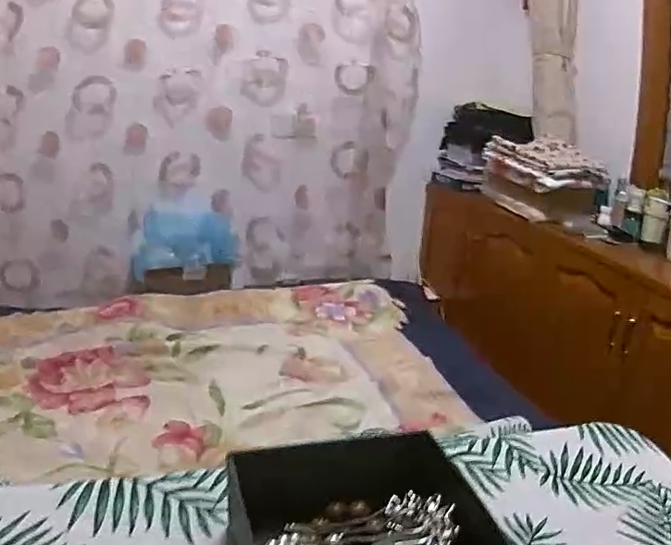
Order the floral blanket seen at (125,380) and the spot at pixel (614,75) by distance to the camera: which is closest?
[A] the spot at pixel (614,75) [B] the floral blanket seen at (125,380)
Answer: [B]
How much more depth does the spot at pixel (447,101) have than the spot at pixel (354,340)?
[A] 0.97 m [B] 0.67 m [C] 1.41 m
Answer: [A]
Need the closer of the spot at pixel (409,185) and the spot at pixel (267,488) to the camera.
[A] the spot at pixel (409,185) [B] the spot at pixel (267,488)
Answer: [B]
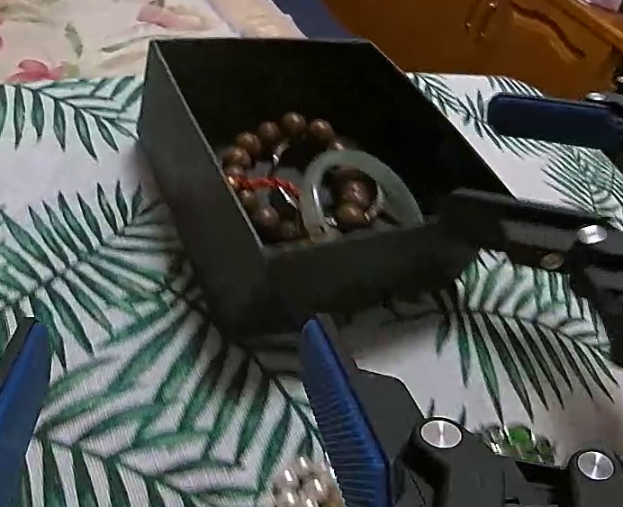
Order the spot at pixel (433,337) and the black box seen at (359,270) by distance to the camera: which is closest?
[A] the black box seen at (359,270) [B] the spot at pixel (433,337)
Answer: [A]
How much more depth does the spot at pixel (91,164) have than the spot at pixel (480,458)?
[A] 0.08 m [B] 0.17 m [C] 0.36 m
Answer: [B]
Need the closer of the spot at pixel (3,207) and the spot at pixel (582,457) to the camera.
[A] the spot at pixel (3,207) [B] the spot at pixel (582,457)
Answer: [B]
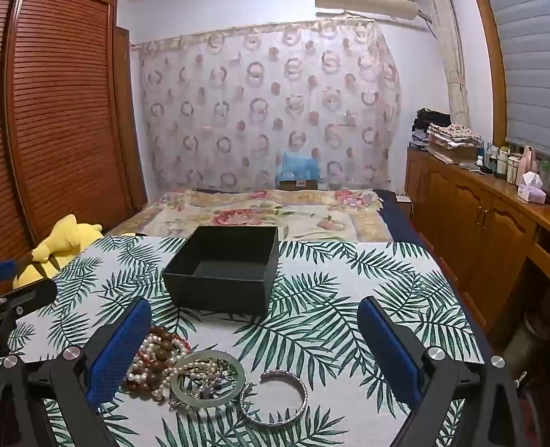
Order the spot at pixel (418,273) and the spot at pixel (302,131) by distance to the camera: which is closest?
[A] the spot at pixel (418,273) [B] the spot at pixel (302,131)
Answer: [A]
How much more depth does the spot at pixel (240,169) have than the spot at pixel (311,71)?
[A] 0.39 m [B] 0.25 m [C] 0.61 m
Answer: [A]
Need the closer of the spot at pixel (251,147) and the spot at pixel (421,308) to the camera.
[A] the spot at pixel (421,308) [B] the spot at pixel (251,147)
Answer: [A]
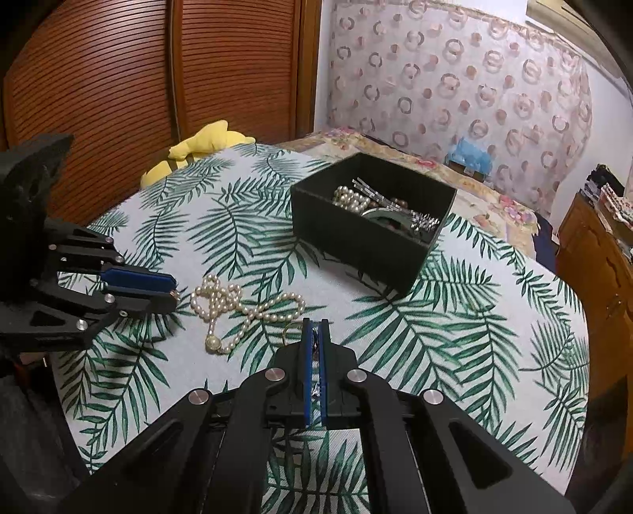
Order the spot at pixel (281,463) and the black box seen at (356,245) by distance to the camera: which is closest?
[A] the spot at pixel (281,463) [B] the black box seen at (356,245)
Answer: [A]
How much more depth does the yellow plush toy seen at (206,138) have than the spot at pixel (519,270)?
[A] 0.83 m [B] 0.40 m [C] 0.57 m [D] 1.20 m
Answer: [B]
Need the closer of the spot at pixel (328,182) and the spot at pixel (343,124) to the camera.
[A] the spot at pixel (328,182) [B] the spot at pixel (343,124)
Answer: [A]
